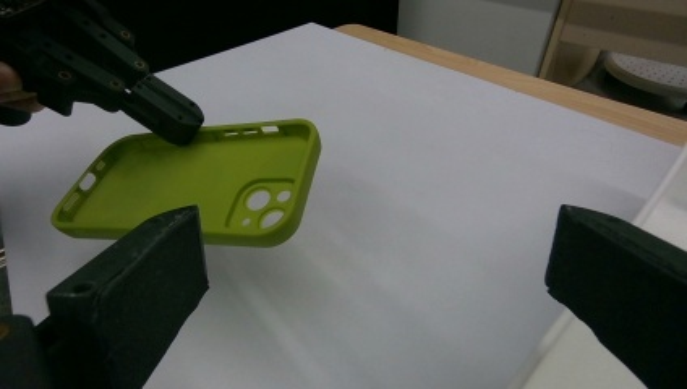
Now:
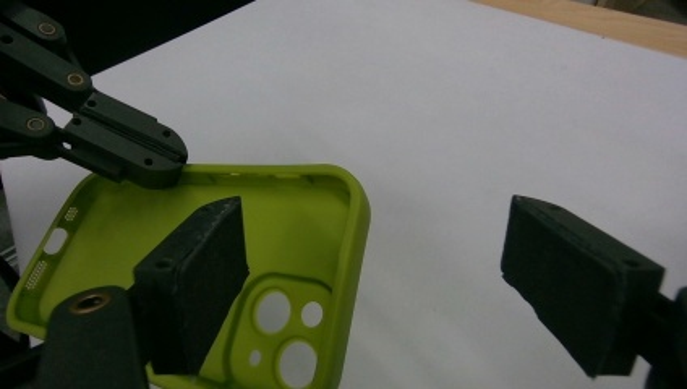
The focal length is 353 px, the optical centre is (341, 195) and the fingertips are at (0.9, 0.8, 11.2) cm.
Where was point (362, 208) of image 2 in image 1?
[315, 140]
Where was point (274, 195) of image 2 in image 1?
[260, 142]
